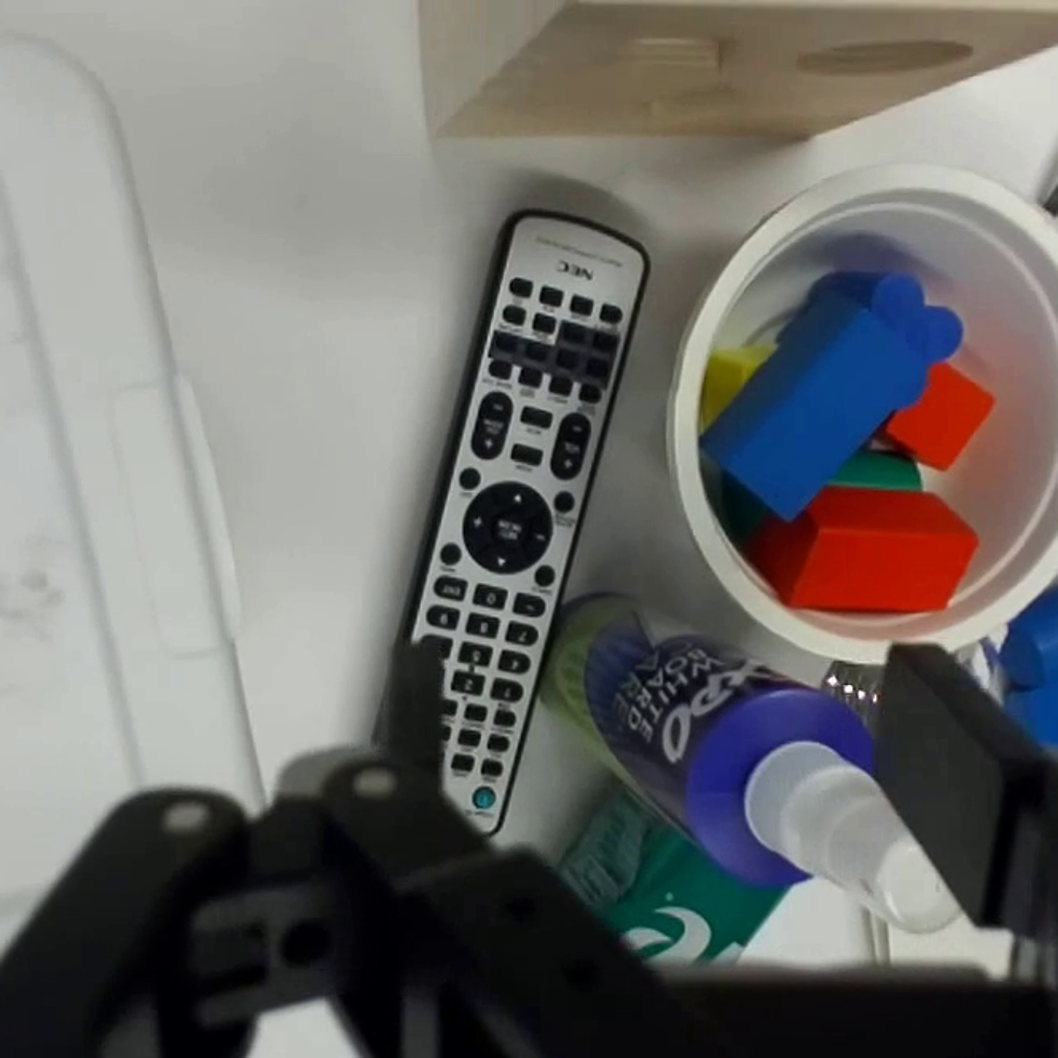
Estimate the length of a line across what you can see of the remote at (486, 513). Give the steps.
Real span ≈ 4.9 cm
Endpoints: (433, 500), (575, 537)
Span in pixels = √((575 - 433)² + (537 - 500)²) = 147 px
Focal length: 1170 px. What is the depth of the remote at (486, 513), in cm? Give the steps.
Distance = focal length × real span / span in pixels = 1170 × 4.9 / 147 = 39.0 cm
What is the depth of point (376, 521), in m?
0.39
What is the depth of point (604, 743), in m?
0.36
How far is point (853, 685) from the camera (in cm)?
40.2
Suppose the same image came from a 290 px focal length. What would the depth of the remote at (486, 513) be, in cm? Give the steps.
Distance = focal length × real span / span in pixels = 290 × 4.9 / 147 = 9.7 cm
